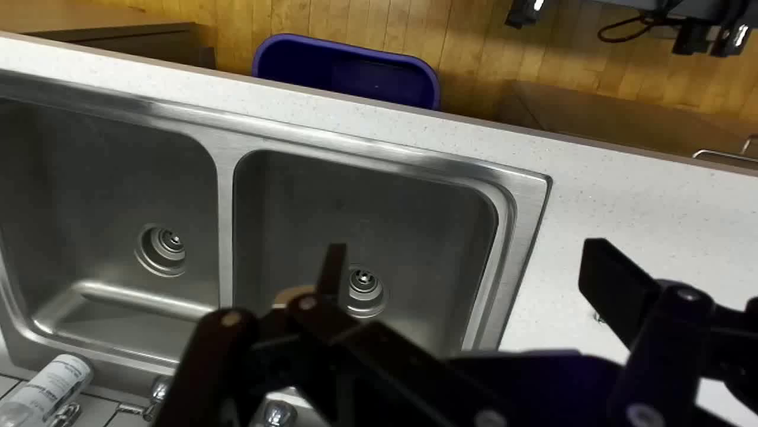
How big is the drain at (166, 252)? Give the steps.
Physical size ≈ 9.0 cm
Opposite edges: (137, 245), (185, 257)
Size in pixels = √((185 - 137)² + (257 - 245)²) = 49 px
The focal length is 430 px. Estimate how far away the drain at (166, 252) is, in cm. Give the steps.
Distance from the camera = focal length · physical size / size in pixels = 430 · 9.0 / 49 = 79.0 cm
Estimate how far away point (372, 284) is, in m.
0.799
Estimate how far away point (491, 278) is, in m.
0.588
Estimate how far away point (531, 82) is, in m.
1.322
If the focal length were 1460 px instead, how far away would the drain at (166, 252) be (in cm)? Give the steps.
Distance from the camera = focal length · physical size / size in pixels = 1460 · 9.0 / 49 = 268.2 cm
